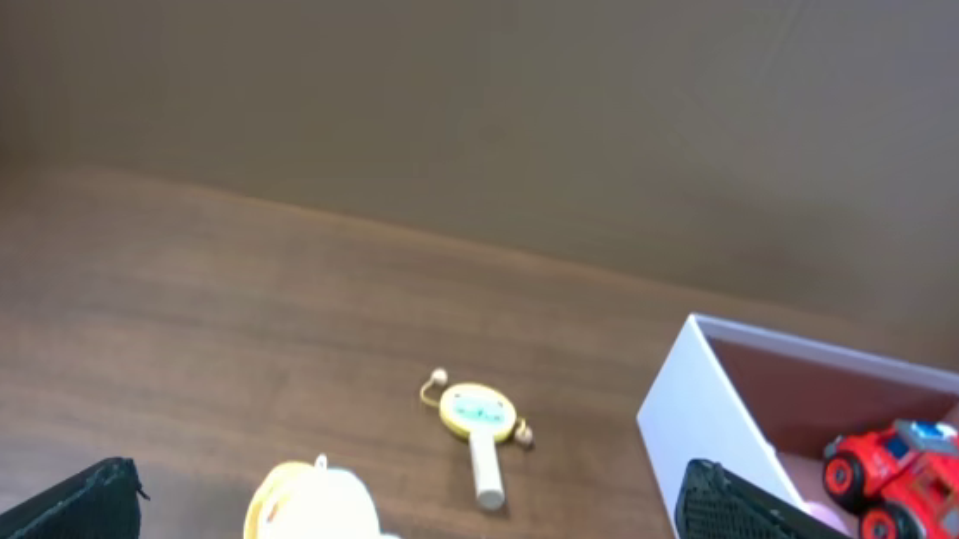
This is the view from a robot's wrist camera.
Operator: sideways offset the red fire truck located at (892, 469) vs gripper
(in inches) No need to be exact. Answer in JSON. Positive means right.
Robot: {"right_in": 12}
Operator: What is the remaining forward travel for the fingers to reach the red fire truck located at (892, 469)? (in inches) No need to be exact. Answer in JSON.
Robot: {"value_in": 7}
